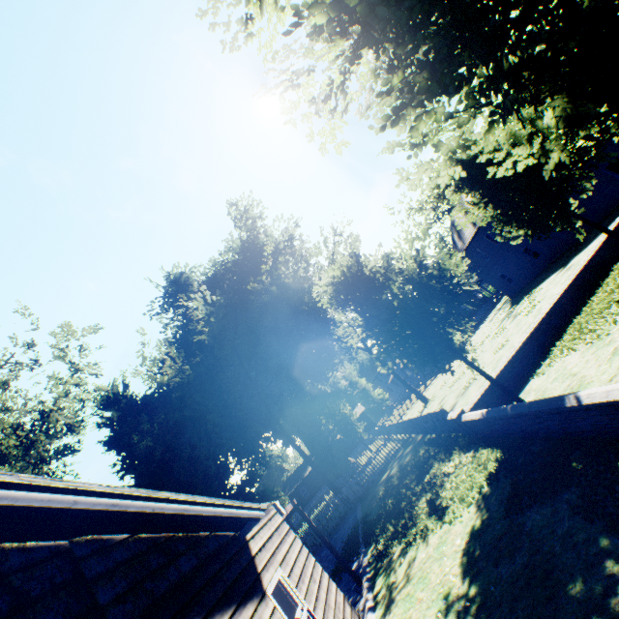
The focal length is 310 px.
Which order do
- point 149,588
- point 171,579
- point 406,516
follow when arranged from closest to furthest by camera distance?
point 149,588 < point 171,579 < point 406,516

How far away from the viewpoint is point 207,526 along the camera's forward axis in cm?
484

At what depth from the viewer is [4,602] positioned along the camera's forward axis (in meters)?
2.36

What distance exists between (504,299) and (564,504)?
134 ft

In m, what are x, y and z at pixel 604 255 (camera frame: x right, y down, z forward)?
(11.84, -2.16, 12.44)

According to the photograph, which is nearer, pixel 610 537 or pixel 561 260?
pixel 610 537

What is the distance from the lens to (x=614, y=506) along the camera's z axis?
4176mm

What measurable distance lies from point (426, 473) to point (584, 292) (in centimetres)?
943

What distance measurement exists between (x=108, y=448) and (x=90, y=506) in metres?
34.7

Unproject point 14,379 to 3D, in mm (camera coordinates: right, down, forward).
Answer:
(-20198, 4793, 21156)

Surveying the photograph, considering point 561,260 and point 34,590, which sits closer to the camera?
point 34,590

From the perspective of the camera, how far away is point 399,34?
3449mm

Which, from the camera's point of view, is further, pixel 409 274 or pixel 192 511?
pixel 409 274

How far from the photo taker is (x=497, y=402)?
10914mm

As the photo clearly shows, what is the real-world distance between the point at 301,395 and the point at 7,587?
7489 cm

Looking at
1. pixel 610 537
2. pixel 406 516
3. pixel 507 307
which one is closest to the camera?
pixel 610 537

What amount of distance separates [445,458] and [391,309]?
20.6 ft

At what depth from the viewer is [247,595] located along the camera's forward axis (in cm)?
460

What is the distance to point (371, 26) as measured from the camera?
324 centimetres

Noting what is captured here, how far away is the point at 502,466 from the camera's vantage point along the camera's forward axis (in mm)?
7512

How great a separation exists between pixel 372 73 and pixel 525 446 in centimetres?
838

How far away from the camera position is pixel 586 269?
1231cm

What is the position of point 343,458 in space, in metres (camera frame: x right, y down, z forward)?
(2.82, 12.26, 25.39)
